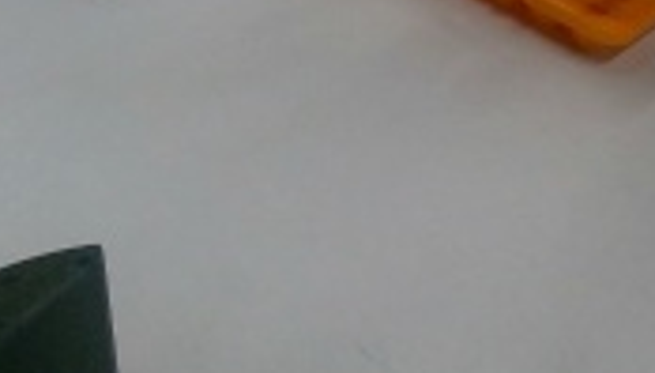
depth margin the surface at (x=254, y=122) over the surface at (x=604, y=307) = 0.04 m.
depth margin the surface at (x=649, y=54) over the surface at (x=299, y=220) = 0.11 m.
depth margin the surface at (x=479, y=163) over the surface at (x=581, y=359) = 0.06 m.
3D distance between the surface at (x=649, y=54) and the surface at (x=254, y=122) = 0.19 m.
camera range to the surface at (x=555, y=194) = 0.27 m.
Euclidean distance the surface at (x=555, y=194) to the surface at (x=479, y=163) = 0.03 m.
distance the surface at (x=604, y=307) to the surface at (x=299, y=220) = 0.10 m.
